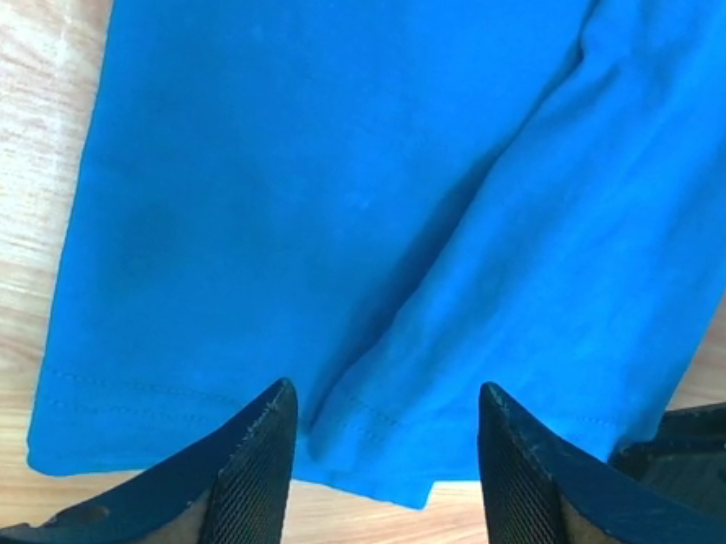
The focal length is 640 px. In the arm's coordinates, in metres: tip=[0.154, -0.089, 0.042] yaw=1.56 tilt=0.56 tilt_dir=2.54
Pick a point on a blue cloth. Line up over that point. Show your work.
Blue cloth: pixel (409, 160)
Where the gripper would land: (347, 339)
Offset right in the picture ~ 0.016 m
Offset up in the picture ~ 0.049 m
Picture right, in the arm's axes = (cos(yaw), sin(yaw)) = (cos(1.56), sin(1.56)) = (0.011, 1.000)
Picture up, in the arm's axes = (-sin(yaw), cos(yaw)) = (-1.000, 0.011)
Move = offset right * picture right + offset up * picture up = 0.016 * (0.011, 1.000) + 0.049 * (-1.000, 0.011) = (-0.049, 0.017) m
Goal = tip + move = (0.154, -0.089) + (-0.049, 0.017) = (0.105, -0.072) m
Distance to move = sqrt((-0.049)**2 + 0.017**2) = 0.052 m
Lined up to begin with (within 0.02 m)? 0.052 >= 0.02, so no
